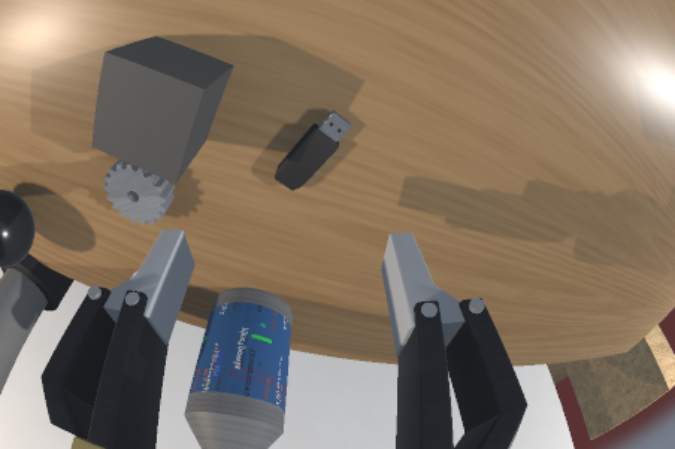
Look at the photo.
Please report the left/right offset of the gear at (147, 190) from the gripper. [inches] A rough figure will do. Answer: Maybe 3 inches left.
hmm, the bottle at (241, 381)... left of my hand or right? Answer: Hmm, left.
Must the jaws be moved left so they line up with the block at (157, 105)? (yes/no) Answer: yes
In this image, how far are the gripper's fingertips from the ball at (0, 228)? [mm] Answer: approx 227 millimetres
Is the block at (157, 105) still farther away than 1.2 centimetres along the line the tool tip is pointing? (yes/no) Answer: yes
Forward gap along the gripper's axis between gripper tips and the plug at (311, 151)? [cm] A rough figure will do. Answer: 6 centimetres forward.
